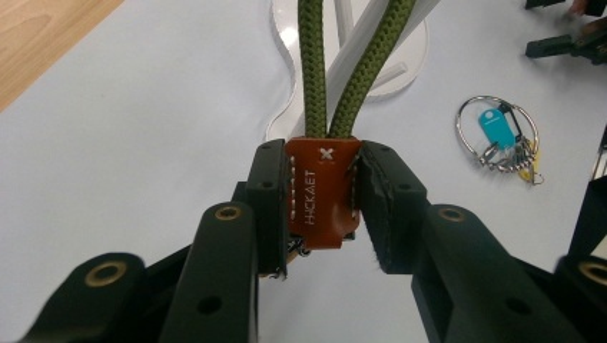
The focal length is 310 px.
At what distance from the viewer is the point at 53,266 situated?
0.215 meters

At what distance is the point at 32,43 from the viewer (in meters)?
0.257

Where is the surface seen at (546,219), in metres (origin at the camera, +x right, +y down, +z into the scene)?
(0.265, 0.052, 0.337)

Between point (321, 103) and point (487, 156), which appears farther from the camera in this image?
point (487, 156)

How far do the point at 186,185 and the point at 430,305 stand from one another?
217mm

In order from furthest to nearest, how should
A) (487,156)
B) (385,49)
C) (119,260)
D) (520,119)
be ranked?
1. (520,119)
2. (487,156)
3. (385,49)
4. (119,260)

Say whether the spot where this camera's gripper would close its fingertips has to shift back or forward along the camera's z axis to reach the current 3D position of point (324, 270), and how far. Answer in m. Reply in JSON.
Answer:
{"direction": "forward", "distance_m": 0.155}

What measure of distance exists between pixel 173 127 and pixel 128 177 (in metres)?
0.053

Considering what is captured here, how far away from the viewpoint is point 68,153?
23.1cm

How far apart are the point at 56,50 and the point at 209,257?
0.987 feet

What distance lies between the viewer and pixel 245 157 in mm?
265

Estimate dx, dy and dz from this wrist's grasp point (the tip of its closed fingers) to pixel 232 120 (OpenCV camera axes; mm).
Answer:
(-66, -40, 161)

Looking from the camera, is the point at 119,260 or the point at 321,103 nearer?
the point at 119,260

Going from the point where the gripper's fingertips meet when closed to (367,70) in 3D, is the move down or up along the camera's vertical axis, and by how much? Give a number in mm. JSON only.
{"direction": "up", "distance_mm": 27}

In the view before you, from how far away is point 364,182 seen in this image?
98 millimetres

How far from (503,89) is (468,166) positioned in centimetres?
11.5

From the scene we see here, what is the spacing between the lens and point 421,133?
0.318 m

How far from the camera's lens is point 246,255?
6.2 cm

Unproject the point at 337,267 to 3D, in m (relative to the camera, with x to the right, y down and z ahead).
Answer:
(0.029, 0.083, 0.266)

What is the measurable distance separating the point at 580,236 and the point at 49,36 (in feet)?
2.150

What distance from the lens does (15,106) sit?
0.229 meters

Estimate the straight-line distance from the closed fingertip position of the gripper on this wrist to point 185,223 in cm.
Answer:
17.3

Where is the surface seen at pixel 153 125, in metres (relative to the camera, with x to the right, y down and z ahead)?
(-0.122, -0.038, 0.252)

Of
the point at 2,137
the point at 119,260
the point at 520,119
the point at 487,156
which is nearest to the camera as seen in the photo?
the point at 119,260

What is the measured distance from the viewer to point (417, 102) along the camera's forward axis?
324mm

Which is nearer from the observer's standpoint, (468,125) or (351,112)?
(351,112)

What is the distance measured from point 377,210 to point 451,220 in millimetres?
20
